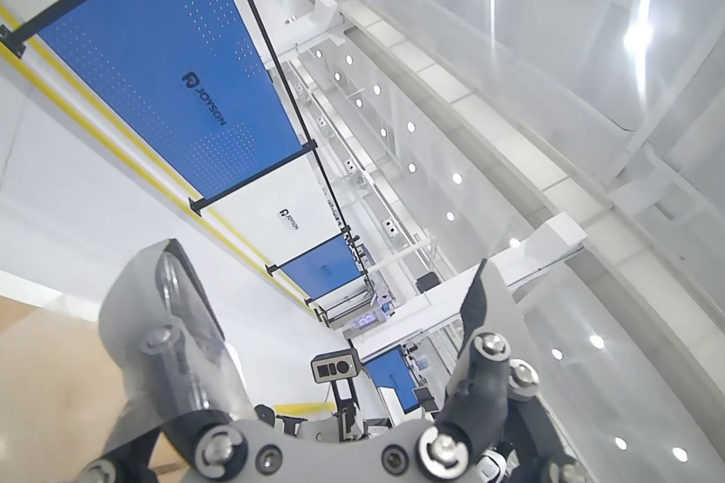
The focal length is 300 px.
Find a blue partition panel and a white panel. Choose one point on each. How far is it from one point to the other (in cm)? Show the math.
Blue partition panel: at (132, 55), depth ≈ 159.3 cm
White panel: at (276, 200), depth ≈ 287.5 cm
Difference across the image ≈ 83.8 cm
Depth difference = 287.5 − 159.3 = 128.2 cm
Straight-line distance = √(difference across the image² + depth difference²) = √(83.8² + 128.2²) = 153.2 cm
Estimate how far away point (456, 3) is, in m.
5.091
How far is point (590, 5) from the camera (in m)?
3.486
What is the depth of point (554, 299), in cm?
544.3
